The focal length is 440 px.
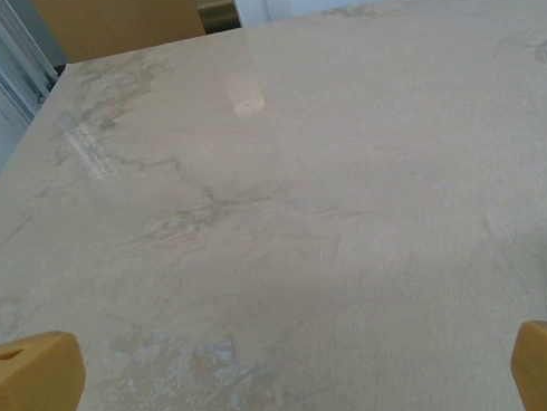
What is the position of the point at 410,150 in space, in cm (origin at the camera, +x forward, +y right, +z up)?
(28.6, 9.2, 3.7)

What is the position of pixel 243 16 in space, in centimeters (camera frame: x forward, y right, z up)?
(52.9, -3.6, 23.4)

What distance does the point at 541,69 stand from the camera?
1.001 feet

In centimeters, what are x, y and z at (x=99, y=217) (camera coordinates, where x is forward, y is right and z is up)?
(31.7, -12.4, -0.8)

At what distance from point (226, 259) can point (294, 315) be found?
0.190 ft

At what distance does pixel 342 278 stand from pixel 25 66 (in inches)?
17.51

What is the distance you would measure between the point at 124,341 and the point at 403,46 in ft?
1.02

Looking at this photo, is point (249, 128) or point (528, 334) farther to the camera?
point (249, 128)

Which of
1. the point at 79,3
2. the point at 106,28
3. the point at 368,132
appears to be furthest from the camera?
the point at 106,28

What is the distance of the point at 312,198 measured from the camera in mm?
280

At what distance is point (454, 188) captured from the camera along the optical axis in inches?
10.14

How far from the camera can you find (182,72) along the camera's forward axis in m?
0.43

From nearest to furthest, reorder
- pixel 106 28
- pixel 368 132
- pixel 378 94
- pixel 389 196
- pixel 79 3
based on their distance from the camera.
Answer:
pixel 389 196 → pixel 368 132 → pixel 378 94 → pixel 79 3 → pixel 106 28

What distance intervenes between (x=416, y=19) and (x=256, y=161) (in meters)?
0.21

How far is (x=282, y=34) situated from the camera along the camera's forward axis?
0.43 meters

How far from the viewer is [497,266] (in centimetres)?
22.0

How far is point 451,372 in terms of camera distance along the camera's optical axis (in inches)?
7.63

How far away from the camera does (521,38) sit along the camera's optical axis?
0.33 metres

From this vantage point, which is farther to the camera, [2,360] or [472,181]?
[472,181]

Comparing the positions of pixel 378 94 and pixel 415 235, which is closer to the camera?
pixel 415 235

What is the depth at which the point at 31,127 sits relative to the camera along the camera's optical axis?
1.388 ft

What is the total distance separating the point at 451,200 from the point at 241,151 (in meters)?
0.15

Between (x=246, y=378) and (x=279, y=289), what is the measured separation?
0.161ft
